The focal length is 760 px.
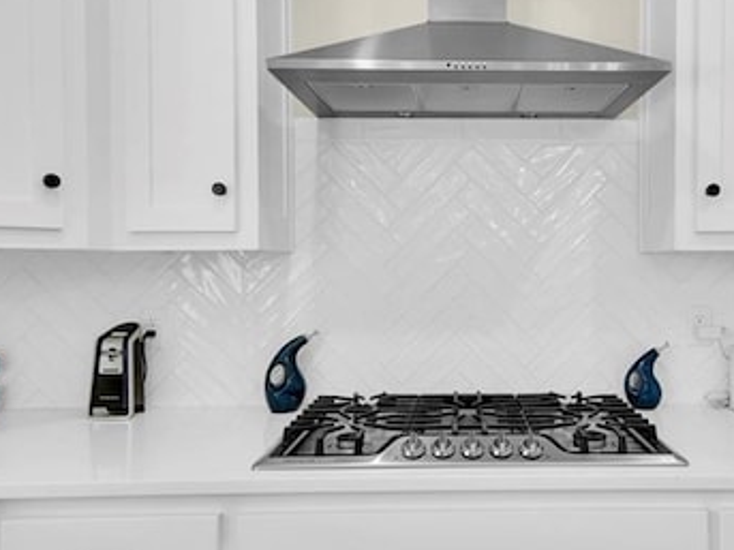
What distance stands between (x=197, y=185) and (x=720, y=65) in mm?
1324

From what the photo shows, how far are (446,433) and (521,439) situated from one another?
0.60ft

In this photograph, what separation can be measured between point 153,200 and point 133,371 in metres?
0.53

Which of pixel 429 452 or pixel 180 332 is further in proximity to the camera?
pixel 180 332

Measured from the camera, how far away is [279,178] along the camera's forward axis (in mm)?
2150

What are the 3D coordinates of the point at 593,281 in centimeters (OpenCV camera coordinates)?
(68, 2, 219)

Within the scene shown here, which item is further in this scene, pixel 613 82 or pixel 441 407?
pixel 441 407

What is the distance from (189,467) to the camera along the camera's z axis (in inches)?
64.0

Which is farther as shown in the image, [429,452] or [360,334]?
[360,334]

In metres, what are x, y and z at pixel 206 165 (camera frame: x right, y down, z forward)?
(-0.38, -0.27, 1.95)

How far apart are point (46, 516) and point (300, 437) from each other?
513 mm

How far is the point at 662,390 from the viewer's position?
2.15m

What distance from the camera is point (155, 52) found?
77.1 inches

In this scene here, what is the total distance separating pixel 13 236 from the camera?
186cm

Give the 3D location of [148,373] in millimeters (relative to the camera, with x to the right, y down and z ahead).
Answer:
(-620, 286, 2334)

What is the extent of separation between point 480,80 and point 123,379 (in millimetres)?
1266

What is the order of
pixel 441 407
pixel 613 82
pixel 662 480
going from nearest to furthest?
pixel 662 480 < pixel 613 82 < pixel 441 407

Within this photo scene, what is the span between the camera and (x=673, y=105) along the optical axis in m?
1.80

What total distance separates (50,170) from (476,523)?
125 centimetres

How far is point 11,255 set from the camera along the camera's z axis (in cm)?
235

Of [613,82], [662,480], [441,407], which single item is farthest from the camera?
[441,407]

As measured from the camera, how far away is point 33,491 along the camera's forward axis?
156cm

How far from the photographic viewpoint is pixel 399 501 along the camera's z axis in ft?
5.00
